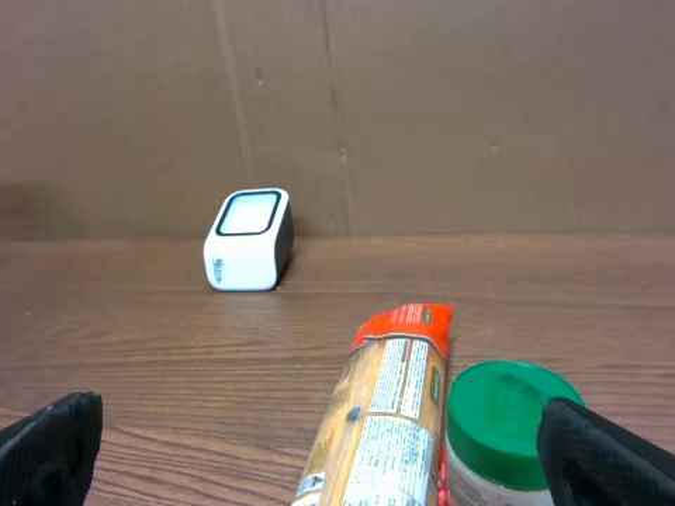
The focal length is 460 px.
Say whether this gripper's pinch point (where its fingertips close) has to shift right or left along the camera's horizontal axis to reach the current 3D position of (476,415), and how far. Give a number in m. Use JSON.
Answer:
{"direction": "right", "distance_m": 0.072}

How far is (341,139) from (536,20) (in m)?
0.258

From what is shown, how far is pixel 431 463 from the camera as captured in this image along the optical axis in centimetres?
26.2

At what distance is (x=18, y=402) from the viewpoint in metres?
0.404

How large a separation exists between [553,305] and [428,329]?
0.541ft

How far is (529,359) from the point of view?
0.383 metres

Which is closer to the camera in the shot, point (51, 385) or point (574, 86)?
point (51, 385)

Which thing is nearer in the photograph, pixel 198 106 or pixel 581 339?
pixel 581 339

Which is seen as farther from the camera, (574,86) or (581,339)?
(574,86)

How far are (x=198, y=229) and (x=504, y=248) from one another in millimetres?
461

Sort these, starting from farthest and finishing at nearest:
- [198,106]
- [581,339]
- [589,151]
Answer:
[198,106] → [589,151] → [581,339]

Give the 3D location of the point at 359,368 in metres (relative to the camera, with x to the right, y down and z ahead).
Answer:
(0.016, 0.086, 0.339)

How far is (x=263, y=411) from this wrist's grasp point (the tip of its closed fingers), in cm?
28.8

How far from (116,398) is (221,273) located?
0.616ft

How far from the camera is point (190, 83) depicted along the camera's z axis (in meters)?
0.627

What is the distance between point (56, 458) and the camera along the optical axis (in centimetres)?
7.8

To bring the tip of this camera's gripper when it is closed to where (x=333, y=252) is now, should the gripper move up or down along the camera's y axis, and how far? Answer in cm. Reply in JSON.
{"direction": "up", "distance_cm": 3.5}

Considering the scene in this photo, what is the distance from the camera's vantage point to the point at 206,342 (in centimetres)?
46.0

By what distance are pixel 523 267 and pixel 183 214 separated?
51.0 centimetres

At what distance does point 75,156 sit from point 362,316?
58.0cm

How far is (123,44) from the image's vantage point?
0.630 m

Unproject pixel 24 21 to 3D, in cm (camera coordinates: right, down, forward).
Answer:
(-46.5, -34.4, 65.5)

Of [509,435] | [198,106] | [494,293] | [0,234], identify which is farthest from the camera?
[0,234]

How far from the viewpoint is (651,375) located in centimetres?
35.0

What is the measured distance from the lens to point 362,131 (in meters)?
0.594

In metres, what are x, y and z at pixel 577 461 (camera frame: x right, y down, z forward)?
(0.043, 0.037, 0.082)

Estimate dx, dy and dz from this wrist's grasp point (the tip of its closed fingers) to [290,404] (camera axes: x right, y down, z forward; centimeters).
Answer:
(-3.5, 8.7, 27.2)
